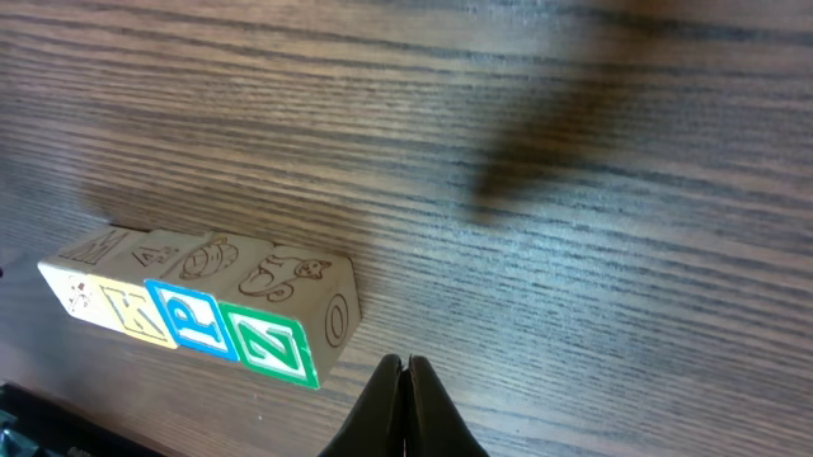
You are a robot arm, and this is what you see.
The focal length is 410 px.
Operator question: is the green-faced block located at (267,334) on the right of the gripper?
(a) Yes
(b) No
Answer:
b
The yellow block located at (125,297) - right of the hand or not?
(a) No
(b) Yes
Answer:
a
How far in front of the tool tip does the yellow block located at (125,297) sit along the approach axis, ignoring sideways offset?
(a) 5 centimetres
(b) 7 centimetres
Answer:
a
